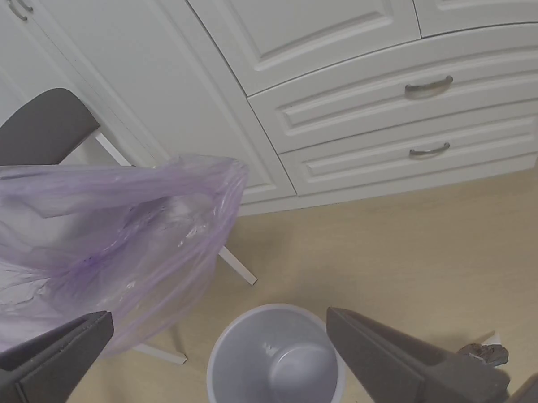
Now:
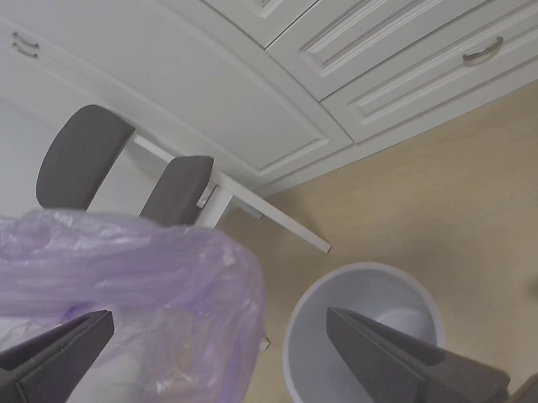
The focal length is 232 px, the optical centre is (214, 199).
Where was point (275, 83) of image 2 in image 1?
[245, 128]
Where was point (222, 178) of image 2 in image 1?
[178, 204]
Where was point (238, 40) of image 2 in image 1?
[227, 81]
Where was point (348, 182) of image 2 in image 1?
[283, 227]
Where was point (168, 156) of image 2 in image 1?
[123, 161]
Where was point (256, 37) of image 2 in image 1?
[243, 85]
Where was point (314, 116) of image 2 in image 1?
[269, 164]
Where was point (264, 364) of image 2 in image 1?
[180, 378]
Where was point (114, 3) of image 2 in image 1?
[126, 3]
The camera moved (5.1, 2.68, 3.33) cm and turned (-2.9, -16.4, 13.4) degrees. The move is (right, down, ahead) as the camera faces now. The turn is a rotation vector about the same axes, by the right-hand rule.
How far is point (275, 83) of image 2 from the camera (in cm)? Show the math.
Match in image 1: (245, 128)
Lens distortion: too large to triangulate
Depth ≈ 51.1 cm
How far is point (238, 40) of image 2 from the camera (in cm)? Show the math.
Match in image 1: (227, 81)
Lens distortion: too large to triangulate
Depth ≈ 44.0 cm
